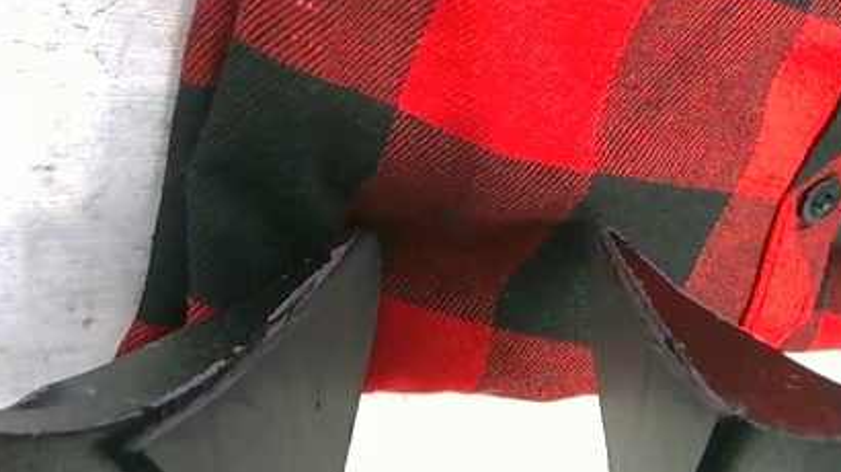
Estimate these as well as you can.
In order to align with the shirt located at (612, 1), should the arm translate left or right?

The answer is right.

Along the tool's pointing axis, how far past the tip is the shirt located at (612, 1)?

0.038 m from the fingertips.

